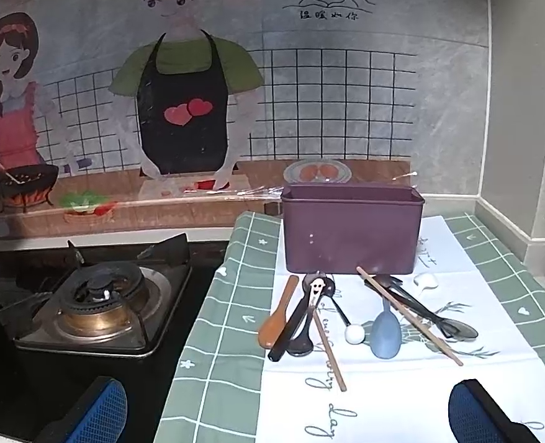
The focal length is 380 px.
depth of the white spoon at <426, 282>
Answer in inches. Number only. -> 19.0
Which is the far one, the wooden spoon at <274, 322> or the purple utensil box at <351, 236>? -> purple utensil box
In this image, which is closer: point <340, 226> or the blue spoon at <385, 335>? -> blue spoon at <385, 335>
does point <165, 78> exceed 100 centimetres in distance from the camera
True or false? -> false
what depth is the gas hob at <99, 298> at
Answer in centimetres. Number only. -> 43.8
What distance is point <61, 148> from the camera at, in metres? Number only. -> 0.670
